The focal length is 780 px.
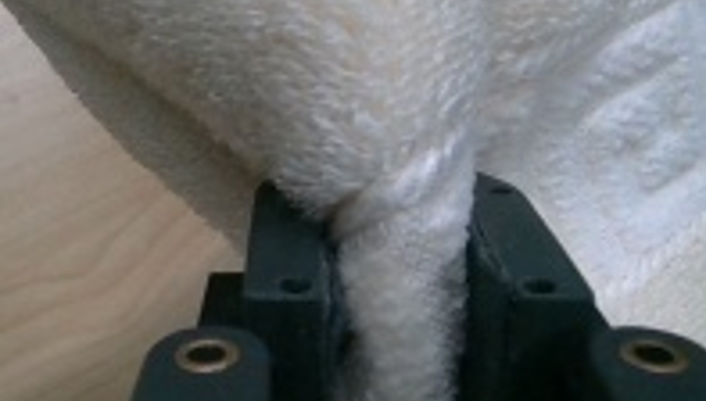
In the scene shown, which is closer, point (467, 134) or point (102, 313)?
point (467, 134)

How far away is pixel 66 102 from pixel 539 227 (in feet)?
0.980

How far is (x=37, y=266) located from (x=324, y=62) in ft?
0.761

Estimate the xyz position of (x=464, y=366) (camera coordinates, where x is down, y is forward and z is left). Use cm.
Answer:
(1.9, 9.0, -1.2)

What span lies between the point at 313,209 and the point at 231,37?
0.87 inches

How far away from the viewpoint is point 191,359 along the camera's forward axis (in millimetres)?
70

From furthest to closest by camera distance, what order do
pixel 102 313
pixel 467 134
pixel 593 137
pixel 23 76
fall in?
pixel 23 76 > pixel 102 313 > pixel 593 137 > pixel 467 134

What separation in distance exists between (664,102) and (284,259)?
0.241 ft

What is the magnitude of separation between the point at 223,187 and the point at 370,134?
2.6 cm

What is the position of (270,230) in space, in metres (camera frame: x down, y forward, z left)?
(0.003, 0.086, 0.009)

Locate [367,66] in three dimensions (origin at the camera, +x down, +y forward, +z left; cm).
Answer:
(-1.4, 8.1, -0.1)

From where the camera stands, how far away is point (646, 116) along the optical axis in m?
0.123

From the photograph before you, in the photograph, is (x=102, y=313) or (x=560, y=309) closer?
(x=560, y=309)

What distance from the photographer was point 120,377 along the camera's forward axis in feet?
0.844

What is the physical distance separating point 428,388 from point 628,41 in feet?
0.208

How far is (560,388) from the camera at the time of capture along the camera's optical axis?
0.256ft

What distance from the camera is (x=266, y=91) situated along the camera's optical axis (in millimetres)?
81

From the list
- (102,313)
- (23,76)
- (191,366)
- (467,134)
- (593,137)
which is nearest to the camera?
(191,366)

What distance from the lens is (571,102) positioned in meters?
0.115

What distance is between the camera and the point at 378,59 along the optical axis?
3.20 inches

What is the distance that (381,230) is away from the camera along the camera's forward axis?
8.7 cm

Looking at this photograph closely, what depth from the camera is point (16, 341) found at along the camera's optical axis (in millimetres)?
257

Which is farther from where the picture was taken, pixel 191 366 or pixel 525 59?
pixel 525 59
